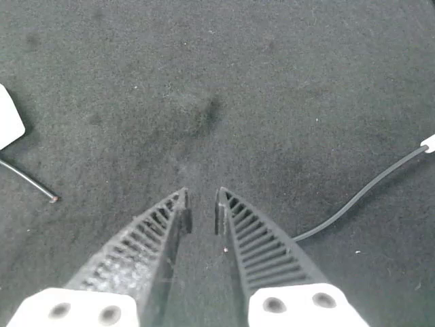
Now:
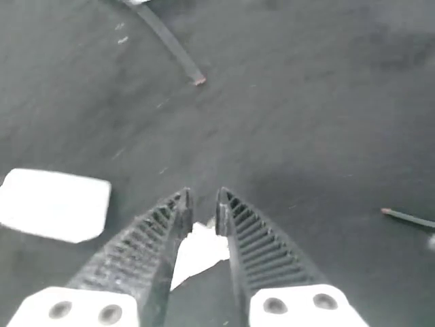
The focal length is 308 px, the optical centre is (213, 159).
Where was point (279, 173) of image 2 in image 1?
hidden
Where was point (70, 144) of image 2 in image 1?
out of view
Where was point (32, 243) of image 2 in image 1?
out of view
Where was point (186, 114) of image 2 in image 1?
[53, 228]
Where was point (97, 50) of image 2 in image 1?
out of view
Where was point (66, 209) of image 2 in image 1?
out of view
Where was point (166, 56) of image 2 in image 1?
[27, 187]
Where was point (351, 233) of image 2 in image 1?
[212, 278]
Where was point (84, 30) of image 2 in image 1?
out of view
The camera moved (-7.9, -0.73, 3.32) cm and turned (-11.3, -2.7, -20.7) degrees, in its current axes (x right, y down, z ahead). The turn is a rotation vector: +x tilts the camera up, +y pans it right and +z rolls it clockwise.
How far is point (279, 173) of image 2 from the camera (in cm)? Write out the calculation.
Same point in image 1: hidden, so can't triangulate
Depth by eye ≈ 16.1 cm
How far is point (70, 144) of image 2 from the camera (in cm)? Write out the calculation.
Same point in image 1: out of view, so can't triangulate
Depth by eye ≈ 17.4 cm
